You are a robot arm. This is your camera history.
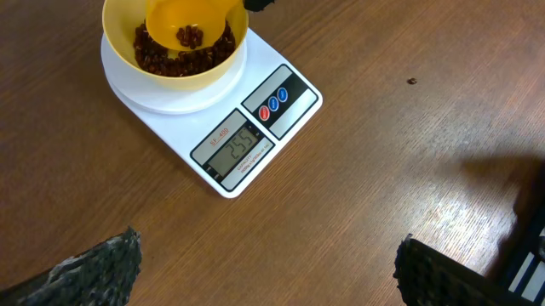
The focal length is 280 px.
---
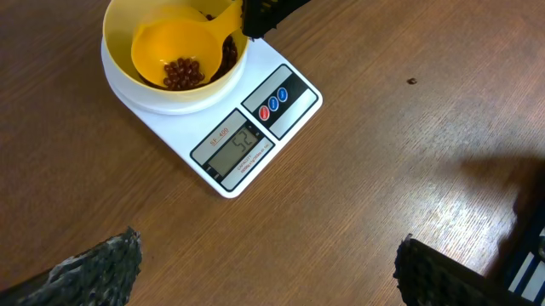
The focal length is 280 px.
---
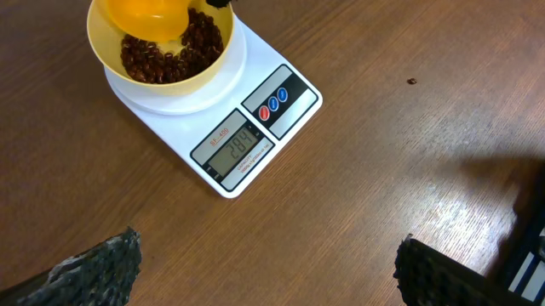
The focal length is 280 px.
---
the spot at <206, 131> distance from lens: 0.28 m
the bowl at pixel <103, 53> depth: 0.22 m
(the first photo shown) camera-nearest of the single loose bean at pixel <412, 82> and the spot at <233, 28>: the spot at <233, 28>
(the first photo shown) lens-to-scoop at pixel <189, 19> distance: 0.25 m
